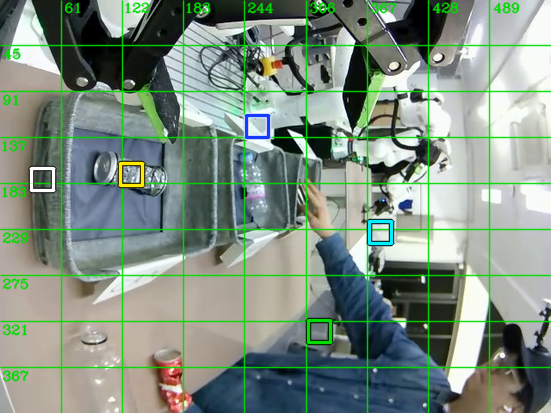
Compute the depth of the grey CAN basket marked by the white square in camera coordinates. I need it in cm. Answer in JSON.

{"answer_cm": 30.1}

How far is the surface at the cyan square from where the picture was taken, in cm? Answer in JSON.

{"answer_cm": 595.9}

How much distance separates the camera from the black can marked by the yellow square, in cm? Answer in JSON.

{"answer_cm": 42.7}

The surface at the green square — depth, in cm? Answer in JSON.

{"answer_cm": 457.8}

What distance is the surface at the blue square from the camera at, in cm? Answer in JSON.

{"answer_cm": 115.0}

